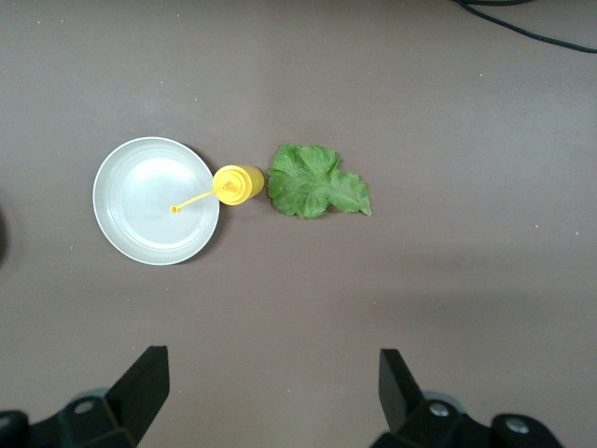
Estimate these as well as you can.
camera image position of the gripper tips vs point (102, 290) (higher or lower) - lower
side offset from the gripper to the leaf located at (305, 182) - right by 22 mm
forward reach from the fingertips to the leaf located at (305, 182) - 404 mm
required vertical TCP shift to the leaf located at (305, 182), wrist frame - up by 80 mm
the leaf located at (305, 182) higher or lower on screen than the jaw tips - higher
